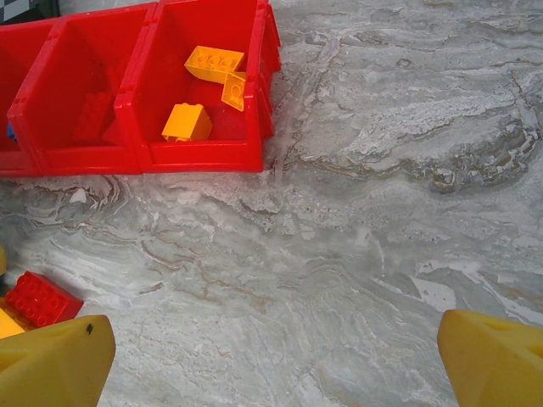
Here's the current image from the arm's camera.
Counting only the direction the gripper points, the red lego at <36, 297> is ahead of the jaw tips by six inches.
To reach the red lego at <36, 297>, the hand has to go left.
